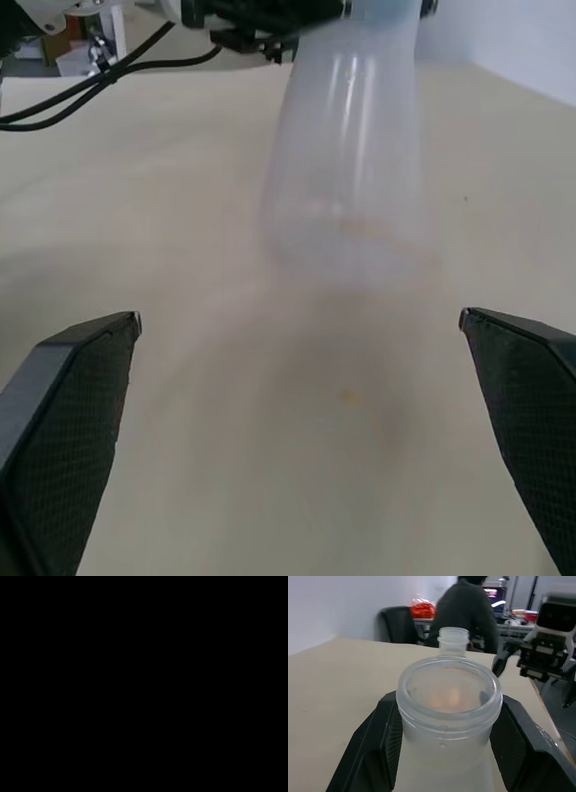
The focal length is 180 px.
* **the point at column 402, row 695 depth from viewpoint:** 7.1 centimeters
* **estimated 3D distance, the point at column 402, row 695 to the point at column 485, row 683:** 3.8 centimeters
* **the point at column 532, row 684 distance from the point at column 379, row 630:** 80.4 centimeters
* **extra camera distance the point at column 372, row 630 compared to the point at column 532, row 684:** 48.8 centimeters
* **measured distance the point at column 541, row 721 to the point at column 372, row 630:** 85.8 centimeters
